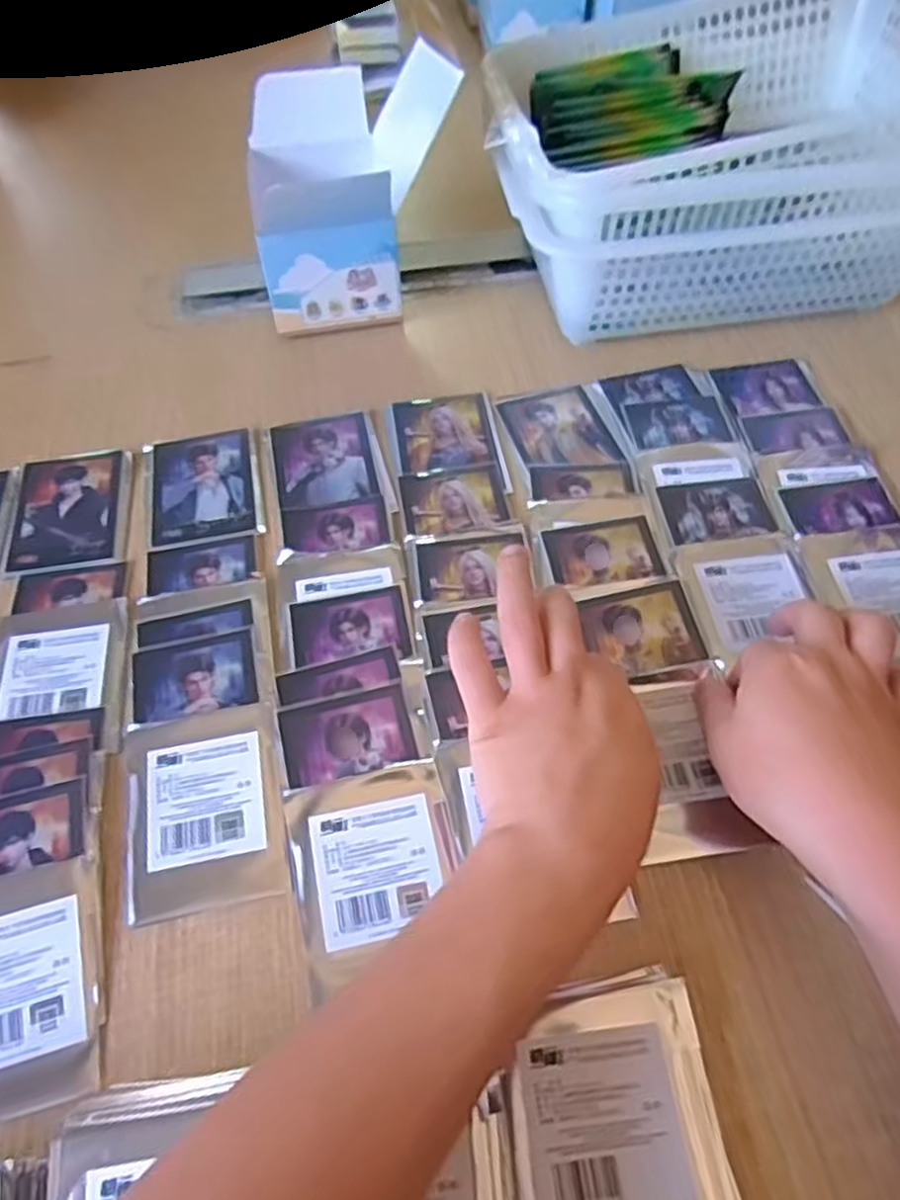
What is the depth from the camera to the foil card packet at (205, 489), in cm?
52.4
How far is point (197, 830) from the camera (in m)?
0.390
